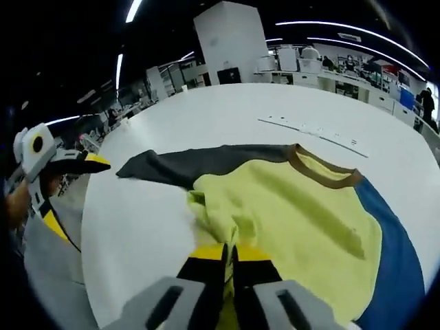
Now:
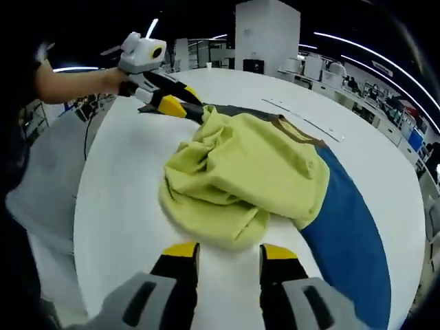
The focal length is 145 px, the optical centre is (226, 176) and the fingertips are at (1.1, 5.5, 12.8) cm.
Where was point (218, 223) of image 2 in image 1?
out of view
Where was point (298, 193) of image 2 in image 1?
[353, 291]
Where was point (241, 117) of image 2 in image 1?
[248, 170]
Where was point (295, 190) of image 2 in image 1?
[349, 289]
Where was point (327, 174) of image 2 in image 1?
[380, 237]
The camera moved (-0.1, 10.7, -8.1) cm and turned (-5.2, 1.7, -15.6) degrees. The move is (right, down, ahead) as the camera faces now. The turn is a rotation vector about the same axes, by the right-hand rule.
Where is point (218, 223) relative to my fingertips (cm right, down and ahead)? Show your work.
Match in image 1: out of view, so can't triangulate
Estimated depth ≈ 13.5 cm
Right of the camera = (x − centre x) × depth ÷ focal length = (218 − 226) × 13.5 ÷ 145 = -0.7 cm
Down from the camera = (y − centre y) × depth ÷ focal length = (223 − 176) × 13.5 ÷ 145 = 4.4 cm
Offset = (right, down, depth) − fingertips = (-0.7, 4.4, 13.5) − (1.1, 5.5, 12.8) = (-1.8, -1.1, 0.7) cm
Between the fingers? maybe
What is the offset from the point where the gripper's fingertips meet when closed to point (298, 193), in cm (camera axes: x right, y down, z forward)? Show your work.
Match in image 1: (353, 291)
Lens distortion: too large to triangulate
Estimated depth ≈ 15.4 cm
Right of the camera ≈ 8.3 cm
Down from the camera ≈ 1.9 cm
Offset = (right, down, depth) − fingertips = (8.3, 1.9, 15.4) − (1.1, 5.5, 12.8) = (7.2, -3.6, 2.6) cm
Between the fingers? no
